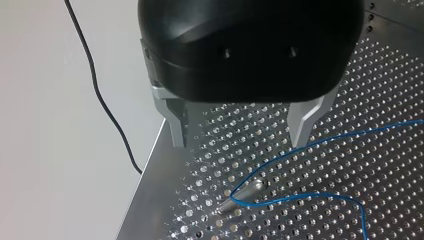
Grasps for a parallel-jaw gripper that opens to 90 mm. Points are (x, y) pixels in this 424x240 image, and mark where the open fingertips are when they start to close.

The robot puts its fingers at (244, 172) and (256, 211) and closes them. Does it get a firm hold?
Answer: Yes

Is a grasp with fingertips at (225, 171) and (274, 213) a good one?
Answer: Yes

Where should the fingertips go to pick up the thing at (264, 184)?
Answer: [[234, 205], [270, 180]]

